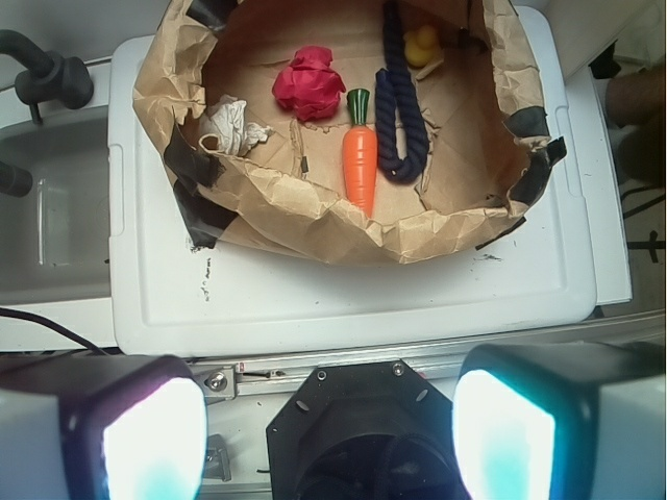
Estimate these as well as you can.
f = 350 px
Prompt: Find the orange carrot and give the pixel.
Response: (360,167)

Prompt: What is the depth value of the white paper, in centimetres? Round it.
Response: Approx. 26 cm.

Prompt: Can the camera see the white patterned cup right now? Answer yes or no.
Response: No.

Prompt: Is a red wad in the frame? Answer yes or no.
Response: Yes.

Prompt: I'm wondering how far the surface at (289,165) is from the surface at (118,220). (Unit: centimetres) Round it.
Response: Approx. 16 cm.

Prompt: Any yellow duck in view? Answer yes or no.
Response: Yes.

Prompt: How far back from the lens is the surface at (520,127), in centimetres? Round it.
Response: Approx. 19 cm.

